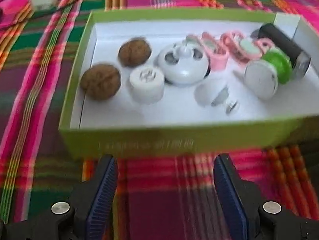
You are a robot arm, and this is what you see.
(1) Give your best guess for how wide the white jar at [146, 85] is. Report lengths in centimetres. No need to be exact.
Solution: 3 cm or so.
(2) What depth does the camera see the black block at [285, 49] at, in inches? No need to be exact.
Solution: The black block at [285, 49] sits about 9 in away.
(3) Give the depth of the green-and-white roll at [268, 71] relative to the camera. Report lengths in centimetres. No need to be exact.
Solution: Depth: 18 cm.
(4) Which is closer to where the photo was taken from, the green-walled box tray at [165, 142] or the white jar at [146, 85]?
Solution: Closer: the green-walled box tray
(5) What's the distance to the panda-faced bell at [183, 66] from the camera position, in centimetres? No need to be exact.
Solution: The panda-faced bell at [183, 66] sits about 20 cm away.
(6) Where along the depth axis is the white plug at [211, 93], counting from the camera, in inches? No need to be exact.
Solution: It's roughly 8 in from the lens.
